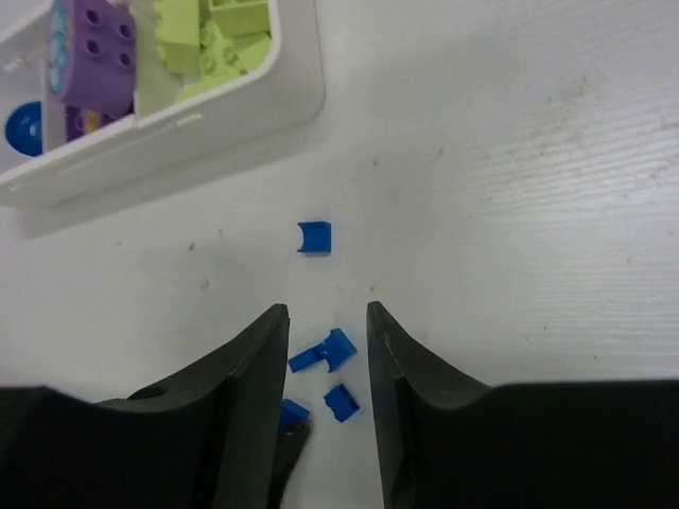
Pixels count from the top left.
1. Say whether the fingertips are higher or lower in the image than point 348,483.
Higher.
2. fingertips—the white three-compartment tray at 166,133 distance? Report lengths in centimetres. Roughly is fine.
Around 14 cm.
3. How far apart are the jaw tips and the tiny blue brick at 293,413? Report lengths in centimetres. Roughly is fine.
Around 10 cm.
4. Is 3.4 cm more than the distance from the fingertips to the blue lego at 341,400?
Nope.
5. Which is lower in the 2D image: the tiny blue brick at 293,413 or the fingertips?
The tiny blue brick at 293,413.
